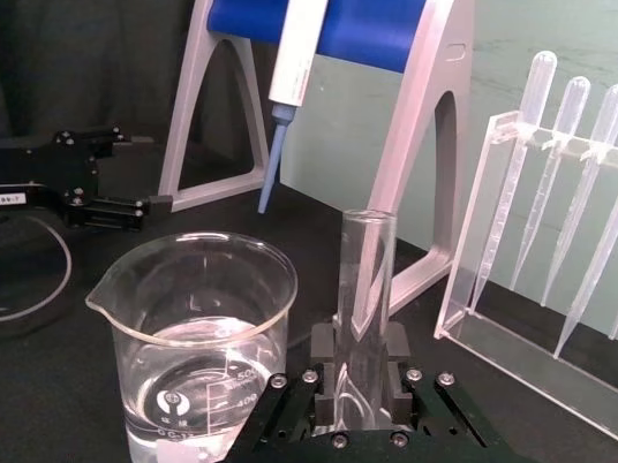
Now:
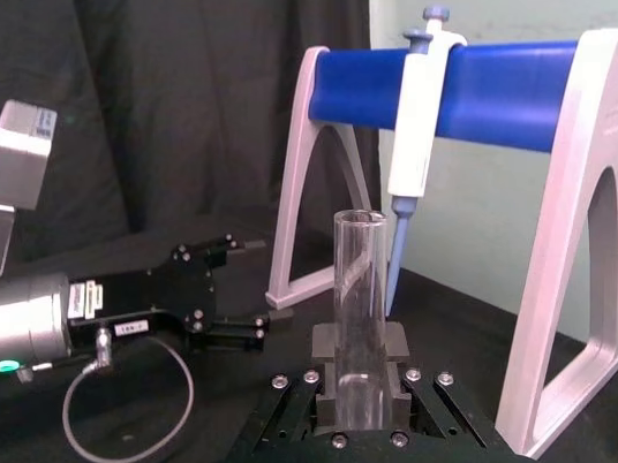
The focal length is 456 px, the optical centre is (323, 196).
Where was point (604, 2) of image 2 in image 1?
out of view
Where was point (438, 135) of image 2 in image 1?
[319, 52]
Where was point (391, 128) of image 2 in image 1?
[277, 41]
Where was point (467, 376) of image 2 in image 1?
[329, 272]
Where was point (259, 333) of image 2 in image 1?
[139, 213]
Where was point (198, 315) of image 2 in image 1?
[78, 191]
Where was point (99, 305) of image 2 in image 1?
out of view
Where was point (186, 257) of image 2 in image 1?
[69, 142]
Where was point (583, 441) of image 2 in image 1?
[410, 319]
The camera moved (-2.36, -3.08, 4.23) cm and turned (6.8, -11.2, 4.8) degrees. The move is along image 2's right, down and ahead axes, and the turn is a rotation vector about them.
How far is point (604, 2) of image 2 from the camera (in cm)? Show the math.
Match in image 1: out of view, so can't triangulate
Depth by eye ≈ 58.5 cm
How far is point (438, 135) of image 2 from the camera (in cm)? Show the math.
Match in image 1: (319, 52)
Lens distortion: small
With the camera's turn undone = (319, 52) rotated by (-6.8, 11.2, -4.8) degrees = (398, 105)
Shift in x = 398 − 438 = -40 px
Pixels from centre = 398 − 323 = 75 px
Depth = (focal length × move right − pixels from centre × move ahead) / shift = (456 × (-2.36) − 75 × 4.23) / (-40) = (-1076.16 − 317.25) / (-40) = -1393.41 / (-40) = 34.8 cm
